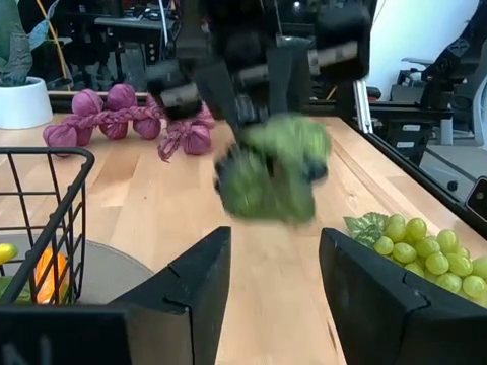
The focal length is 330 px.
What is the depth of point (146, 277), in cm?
31.5
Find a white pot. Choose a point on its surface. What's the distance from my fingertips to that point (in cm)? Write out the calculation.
Where the fingertips would meet: pixel (278, 243), depth ≈ 11.0 cm
White pot: pixel (17, 105), depth ≈ 63.6 cm
Ahead = object depth - fingertip depth = 63.6 - 11.0 = 52.6 cm
Right of the fingertips ≈ -46.2 cm
Down from the fingertips ≈ -17.7 cm
Total distance = √(ahead² + right² + down²) = √(52.6² + (-46.2)² + (-17.7)²) = 72.2 cm
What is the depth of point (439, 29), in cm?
320.4
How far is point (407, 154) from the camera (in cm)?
96.5
